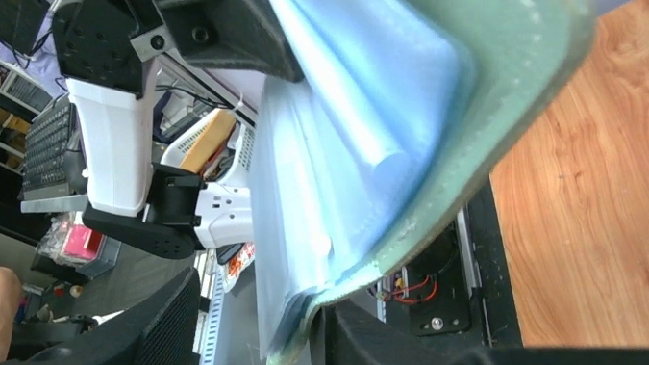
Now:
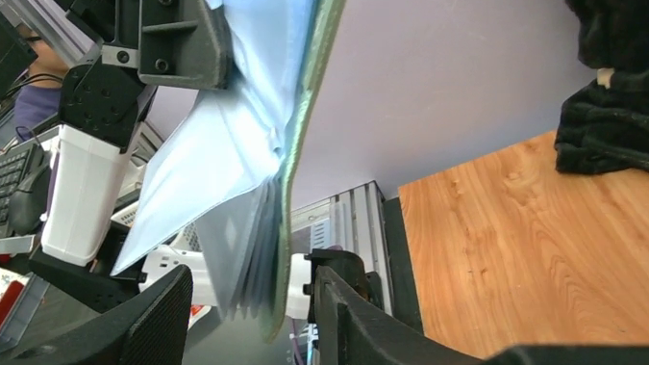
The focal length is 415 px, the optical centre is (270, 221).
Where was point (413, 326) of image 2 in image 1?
[492, 243]
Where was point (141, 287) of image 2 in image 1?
[199, 236]
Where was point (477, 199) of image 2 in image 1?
[572, 85]
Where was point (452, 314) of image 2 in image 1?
[537, 227]
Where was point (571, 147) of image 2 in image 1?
out of view
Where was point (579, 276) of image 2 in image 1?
out of view
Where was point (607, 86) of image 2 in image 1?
out of view
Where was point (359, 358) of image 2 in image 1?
on the gripper
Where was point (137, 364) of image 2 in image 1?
on the gripper
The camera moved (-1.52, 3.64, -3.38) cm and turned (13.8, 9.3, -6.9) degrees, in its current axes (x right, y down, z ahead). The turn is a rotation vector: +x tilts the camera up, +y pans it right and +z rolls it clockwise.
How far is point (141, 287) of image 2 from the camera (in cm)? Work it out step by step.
In image 1: (199, 236)
Lens distortion: small
With the camera's turn undone = (199, 236) rotated by (-13.8, -9.3, 6.9) degrees = (115, 328)
Parallax in y = 328 − 287 = 41 px
Pixels from centre = 328 − 221 = 107 px
Depth = (focal length × move down − pixels from centre × move ahead) ÷ parallax = (415 × 3.64 − 107 × (-3.38)) ÷ 41 = (1510.6 − (-361.66)) ÷ 41 = 1872.26 ÷ 41 = 45.7 cm
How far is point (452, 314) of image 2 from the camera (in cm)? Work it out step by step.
In image 1: (537, 227)
Lens distortion: small
With the camera's turn undone = (537, 227) rotated by (-13.8, -9.3, 6.9) degrees = (450, 352)
Parallax in y = 352 − 314 = 38 px
Pixels from centre = 352 − 221 = 131 px
Depth = (focal length × move down − pixels from centre × move ahead) ÷ parallax = (415 × 3.64 − 131 × (-3.38)) ÷ 38 = (1510.6 − (-442.78)) ÷ 38 = 1953.38 ÷ 38 = 51.4 cm
